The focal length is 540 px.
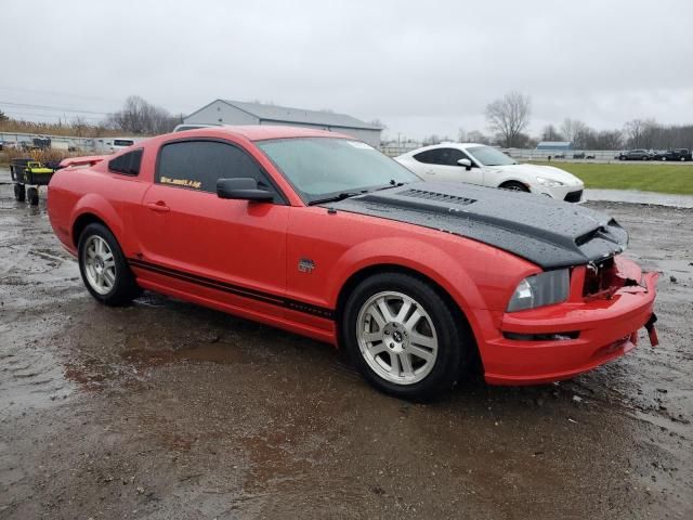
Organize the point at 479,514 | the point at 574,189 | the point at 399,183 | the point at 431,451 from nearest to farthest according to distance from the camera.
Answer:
1. the point at 479,514
2. the point at 431,451
3. the point at 399,183
4. the point at 574,189

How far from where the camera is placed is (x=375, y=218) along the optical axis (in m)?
3.20

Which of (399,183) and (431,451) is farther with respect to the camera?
(399,183)

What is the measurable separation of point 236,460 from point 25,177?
1123 centimetres

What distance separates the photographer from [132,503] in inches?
90.1

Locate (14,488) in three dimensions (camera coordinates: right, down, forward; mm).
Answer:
(-1454, 998, 2373)

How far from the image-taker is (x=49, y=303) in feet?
16.0

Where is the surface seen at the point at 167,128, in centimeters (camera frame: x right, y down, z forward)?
(-2589, -1900, 7825)

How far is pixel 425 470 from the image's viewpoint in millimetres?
2527

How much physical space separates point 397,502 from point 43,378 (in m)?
2.43

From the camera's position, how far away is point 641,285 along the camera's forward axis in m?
3.27

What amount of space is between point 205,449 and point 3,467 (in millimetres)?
910

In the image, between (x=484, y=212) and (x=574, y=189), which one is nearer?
(x=484, y=212)

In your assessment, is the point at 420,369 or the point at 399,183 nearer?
the point at 420,369

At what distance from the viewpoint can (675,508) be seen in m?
2.26

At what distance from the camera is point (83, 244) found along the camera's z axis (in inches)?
189

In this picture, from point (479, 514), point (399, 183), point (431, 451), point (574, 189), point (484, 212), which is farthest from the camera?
point (574, 189)

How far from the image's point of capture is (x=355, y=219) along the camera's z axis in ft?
10.6

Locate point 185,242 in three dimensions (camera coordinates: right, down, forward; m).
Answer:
(-1.18, -0.13, 3.97)

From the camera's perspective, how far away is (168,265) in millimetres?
4125

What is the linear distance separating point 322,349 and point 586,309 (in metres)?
1.84

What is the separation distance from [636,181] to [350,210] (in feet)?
70.5

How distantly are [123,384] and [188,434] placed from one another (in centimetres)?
80
